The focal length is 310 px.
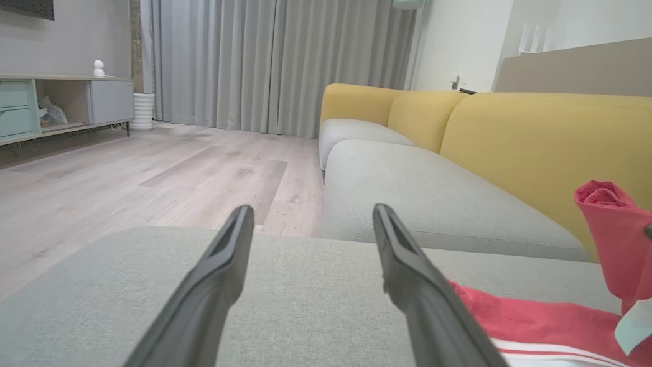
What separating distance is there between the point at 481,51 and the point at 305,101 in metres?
2.059

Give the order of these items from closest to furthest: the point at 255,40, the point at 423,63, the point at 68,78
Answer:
the point at 68,78
the point at 423,63
the point at 255,40

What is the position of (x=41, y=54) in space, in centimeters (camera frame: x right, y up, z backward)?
(-198.2, 90.5, -195.7)

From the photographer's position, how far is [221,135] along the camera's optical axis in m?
3.155

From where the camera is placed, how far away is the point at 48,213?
112.5cm

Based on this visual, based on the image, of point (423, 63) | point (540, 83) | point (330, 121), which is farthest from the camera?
point (423, 63)

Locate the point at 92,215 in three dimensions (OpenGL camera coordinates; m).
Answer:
(-0.948, -0.129, -1.166)

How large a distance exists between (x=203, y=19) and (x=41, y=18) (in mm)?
1724

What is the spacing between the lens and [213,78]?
348.6 centimetres

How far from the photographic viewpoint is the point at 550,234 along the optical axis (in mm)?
681

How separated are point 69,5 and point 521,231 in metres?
3.142

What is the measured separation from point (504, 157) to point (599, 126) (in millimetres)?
357

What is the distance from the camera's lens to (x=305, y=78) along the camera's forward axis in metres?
3.543

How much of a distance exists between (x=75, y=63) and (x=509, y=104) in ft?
9.762

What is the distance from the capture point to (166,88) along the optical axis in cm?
348.2

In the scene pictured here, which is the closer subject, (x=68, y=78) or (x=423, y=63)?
(x=68, y=78)

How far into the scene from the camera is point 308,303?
0.302 metres

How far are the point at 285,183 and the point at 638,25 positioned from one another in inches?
70.56

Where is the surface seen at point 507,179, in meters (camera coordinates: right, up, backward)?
(0.633, 0.014, -1.081)

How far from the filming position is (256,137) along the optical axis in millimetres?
3318

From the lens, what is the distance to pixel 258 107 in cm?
360.5

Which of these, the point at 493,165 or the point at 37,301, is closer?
the point at 37,301

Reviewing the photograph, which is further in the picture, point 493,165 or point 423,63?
point 423,63
